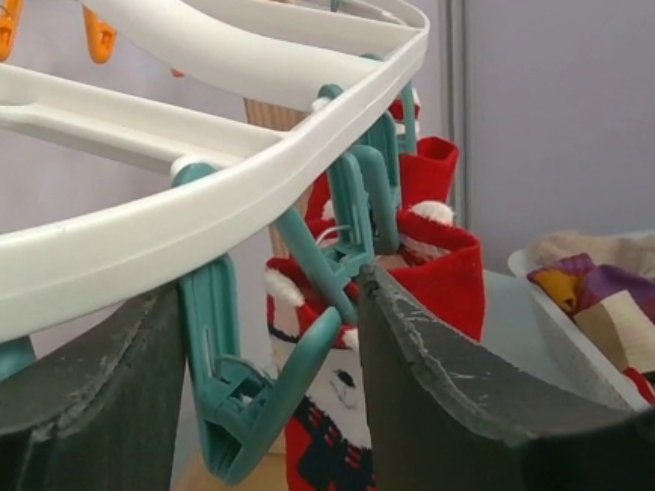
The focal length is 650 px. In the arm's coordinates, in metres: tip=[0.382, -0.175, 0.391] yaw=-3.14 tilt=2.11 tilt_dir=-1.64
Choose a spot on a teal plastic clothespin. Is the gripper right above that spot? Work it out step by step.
Teal plastic clothespin: at (11, 355)
Where the gripper would land: (272, 277)
Gap right in the image ≈ -0.037 m
Gap up in the image ≈ -0.050 m
Image right, in the arm's axes = (cos(yaw), sin(yaw)) = (cos(-3.14), sin(-3.14)) = (-1.000, -0.002)
Image up, in the arm's axes = (-sin(yaw), cos(yaw)) = (0.002, -1.000)
Move = gap right · image right + gap up · image up = -0.037 · (-1.000, -0.002) + (-0.050) · (0.002, -1.000) = (0.037, 0.050) m
New position = tip + move = (0.382, -0.175) + (0.037, 0.050) = (0.419, -0.125) m
Length of the move = √(0.037² + 0.050²) = 0.062 m
Lined up (within 0.02 m)? 0.062 ≥ 0.02, so no
